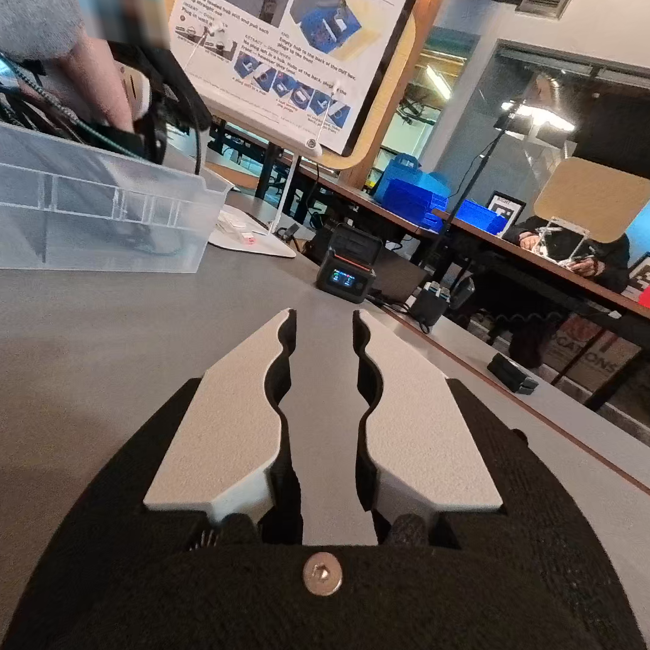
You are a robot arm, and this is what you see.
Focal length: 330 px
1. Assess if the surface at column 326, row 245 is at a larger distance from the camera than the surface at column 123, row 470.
yes
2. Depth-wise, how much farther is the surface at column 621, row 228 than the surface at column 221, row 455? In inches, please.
~48.4 in
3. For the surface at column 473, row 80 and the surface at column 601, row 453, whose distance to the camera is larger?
the surface at column 473, row 80
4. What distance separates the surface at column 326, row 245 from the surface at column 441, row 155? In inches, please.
~146.6 in
